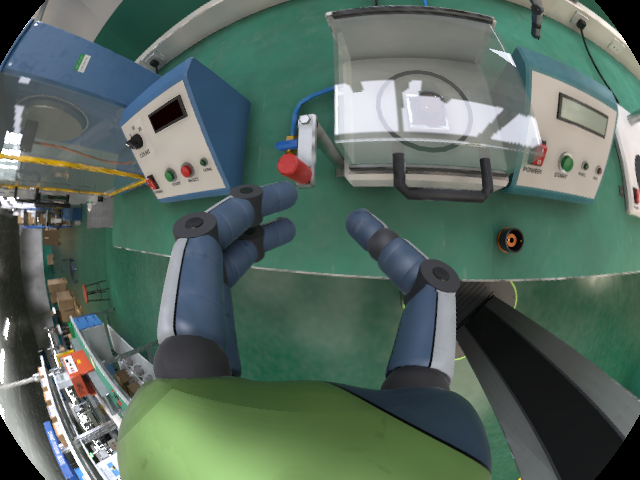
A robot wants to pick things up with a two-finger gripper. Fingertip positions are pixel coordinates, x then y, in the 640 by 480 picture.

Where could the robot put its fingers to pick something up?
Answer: [[499, 256], [501, 222]]

